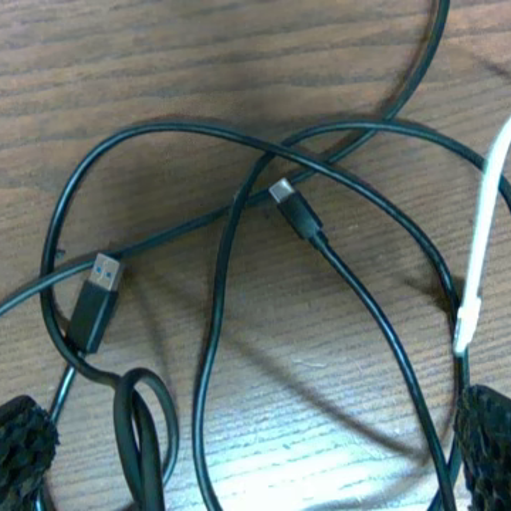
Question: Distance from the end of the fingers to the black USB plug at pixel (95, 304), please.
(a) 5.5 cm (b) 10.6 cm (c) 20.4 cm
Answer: b

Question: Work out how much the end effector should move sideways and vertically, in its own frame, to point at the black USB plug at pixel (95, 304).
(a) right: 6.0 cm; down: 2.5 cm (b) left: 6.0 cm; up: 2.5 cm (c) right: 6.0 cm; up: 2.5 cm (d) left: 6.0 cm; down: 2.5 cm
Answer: d

